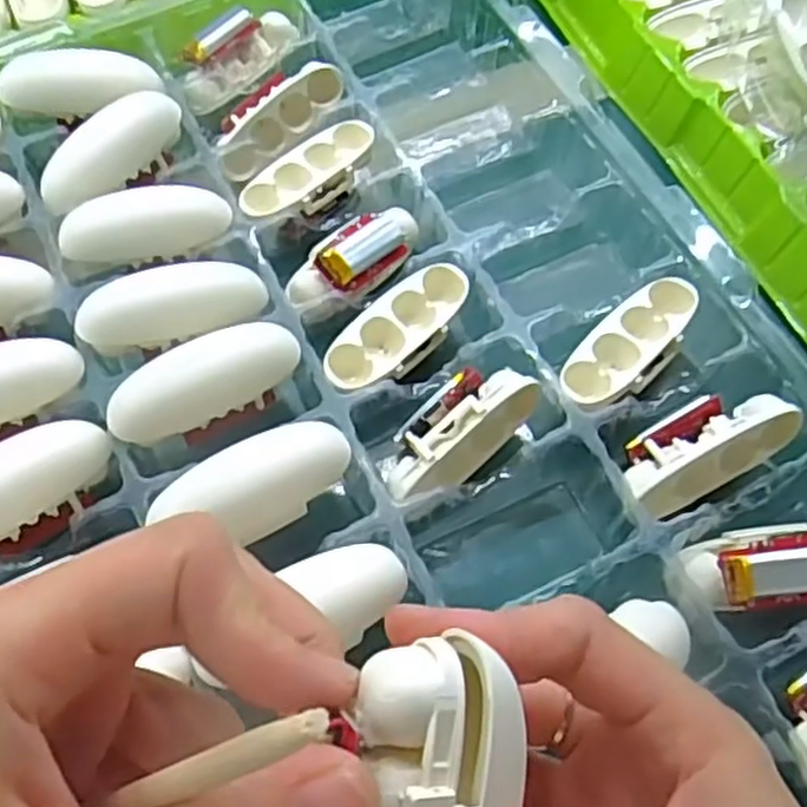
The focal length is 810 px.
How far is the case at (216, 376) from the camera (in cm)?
27.5
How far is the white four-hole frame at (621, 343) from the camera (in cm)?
29.4
